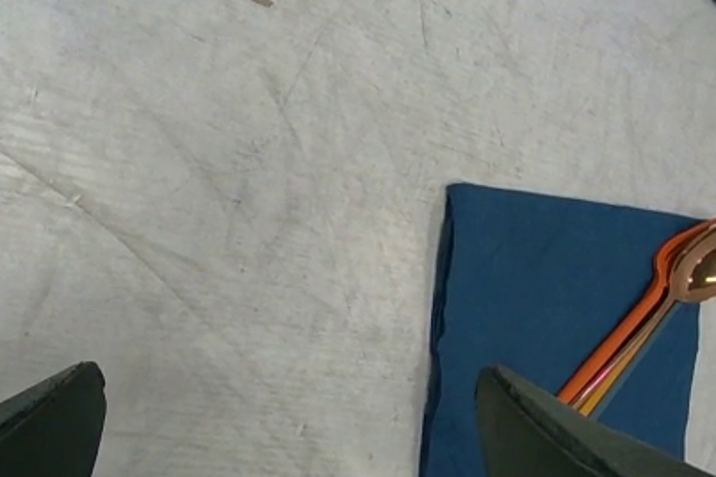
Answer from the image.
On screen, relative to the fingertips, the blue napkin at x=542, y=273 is higher.
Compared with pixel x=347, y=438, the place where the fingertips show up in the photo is higher.
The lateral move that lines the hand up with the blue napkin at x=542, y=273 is 11.5 cm to the right.
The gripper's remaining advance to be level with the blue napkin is 14.9 cm.
